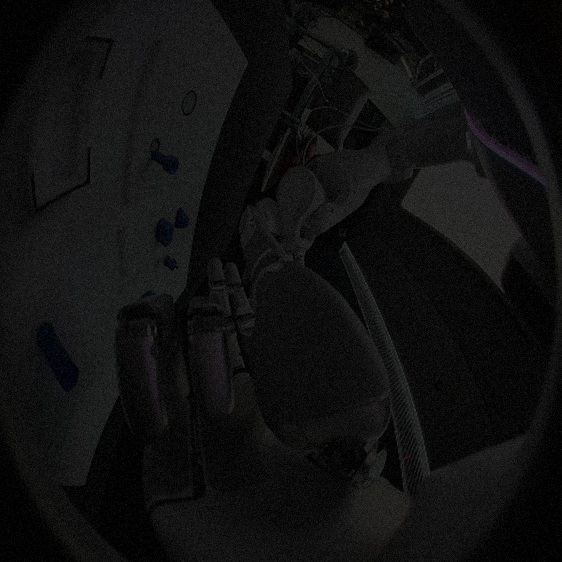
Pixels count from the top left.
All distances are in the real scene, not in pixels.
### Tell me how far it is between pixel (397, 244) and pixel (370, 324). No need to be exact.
34 inches

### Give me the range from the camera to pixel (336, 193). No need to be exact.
10 inches

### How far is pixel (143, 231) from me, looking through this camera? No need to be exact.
5 inches

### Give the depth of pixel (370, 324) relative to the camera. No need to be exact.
66 inches

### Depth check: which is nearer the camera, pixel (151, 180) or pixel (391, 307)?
pixel (151, 180)

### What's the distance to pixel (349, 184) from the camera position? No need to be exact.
9 inches

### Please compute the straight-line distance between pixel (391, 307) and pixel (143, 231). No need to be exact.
77 inches

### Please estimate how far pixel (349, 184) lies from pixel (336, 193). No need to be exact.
1 inch

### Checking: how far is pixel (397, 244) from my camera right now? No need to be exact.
62 inches

